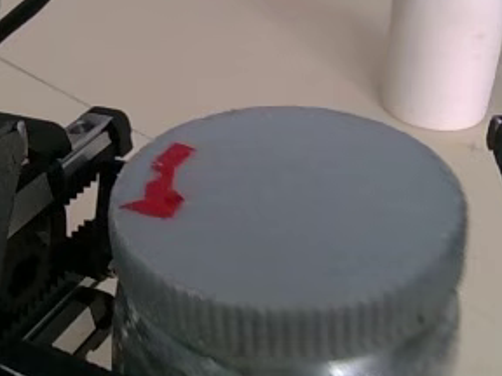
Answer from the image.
For my lab report, what is the width of the lid? Reply in plain English.
Just about 43 mm.

